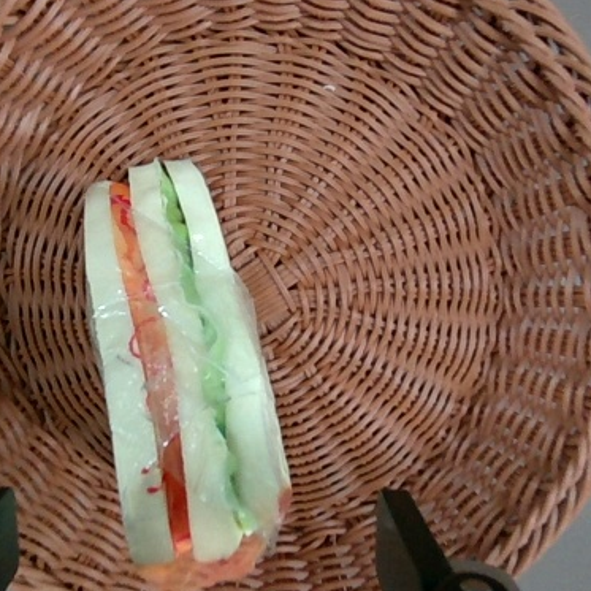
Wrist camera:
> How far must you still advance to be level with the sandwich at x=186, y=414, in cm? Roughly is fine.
2 centimeters.
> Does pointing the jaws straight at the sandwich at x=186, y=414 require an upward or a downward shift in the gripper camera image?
Up.
